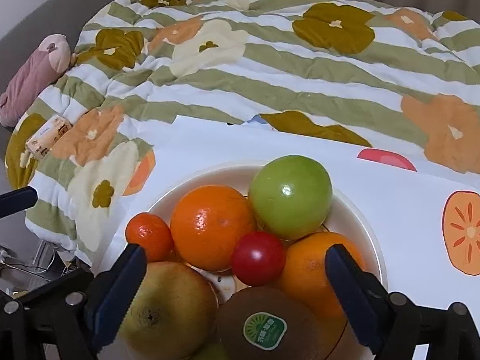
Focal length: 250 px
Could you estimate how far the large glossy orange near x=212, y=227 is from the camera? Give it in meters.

roughly 0.154 meters

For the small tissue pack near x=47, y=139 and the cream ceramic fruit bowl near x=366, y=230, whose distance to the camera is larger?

the small tissue pack

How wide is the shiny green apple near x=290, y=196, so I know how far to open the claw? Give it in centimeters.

roughly 5.1 centimeters

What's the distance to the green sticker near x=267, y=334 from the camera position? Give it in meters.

roughly 0.100 meters

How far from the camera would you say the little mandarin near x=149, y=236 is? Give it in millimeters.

roughly 159 millimeters

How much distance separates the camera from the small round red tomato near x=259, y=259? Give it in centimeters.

roughly 13.2 centimeters

